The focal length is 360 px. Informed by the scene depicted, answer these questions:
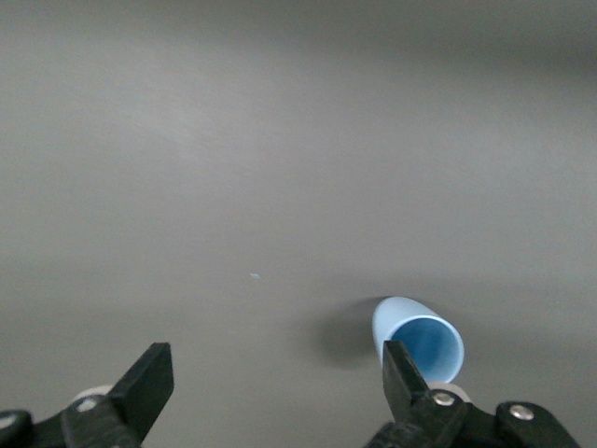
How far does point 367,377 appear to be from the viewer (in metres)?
0.457

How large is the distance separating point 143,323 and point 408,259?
339mm

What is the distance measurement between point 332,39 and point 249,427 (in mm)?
490

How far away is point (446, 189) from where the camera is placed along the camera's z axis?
437mm

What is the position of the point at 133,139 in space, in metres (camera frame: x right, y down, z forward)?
(-0.201, -0.106, 0.431)

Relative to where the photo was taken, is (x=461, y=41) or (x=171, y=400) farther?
(x=171, y=400)

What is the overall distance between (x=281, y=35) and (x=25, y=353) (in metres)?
0.506

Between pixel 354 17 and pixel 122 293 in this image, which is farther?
pixel 122 293

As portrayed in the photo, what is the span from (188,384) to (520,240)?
1.487 feet

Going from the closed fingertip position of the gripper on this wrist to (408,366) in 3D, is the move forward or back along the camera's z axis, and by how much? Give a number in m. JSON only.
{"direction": "back", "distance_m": 0.038}

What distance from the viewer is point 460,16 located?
0.418m

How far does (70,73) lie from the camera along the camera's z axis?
1.391 ft

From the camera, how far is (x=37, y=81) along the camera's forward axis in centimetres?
42.5

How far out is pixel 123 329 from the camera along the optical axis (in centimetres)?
45.2

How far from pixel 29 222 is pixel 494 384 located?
2.024 ft

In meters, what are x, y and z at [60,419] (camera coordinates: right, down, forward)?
(-0.072, 0.057, 0.107)

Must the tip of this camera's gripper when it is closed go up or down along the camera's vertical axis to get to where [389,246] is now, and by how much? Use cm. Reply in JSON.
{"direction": "up", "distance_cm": 3.9}

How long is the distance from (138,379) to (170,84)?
38.8 cm

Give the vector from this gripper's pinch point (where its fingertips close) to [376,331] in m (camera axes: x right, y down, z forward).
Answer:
(0.095, 0.055, 0.242)

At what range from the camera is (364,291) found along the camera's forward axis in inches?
17.63

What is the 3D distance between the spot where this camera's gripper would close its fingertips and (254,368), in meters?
0.318

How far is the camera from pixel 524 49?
16.61 inches

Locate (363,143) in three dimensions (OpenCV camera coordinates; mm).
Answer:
(74, -101, 432)

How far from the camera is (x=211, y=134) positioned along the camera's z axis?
0.430 metres
